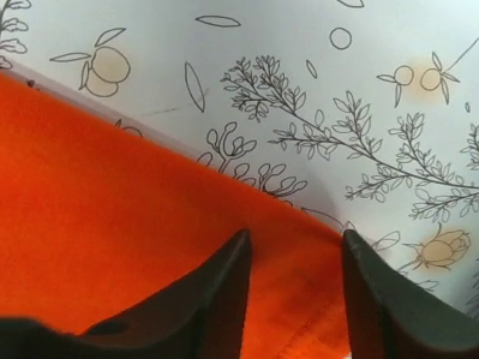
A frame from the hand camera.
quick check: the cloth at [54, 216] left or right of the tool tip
Should be left.
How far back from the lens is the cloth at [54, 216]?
About 13.1 cm.
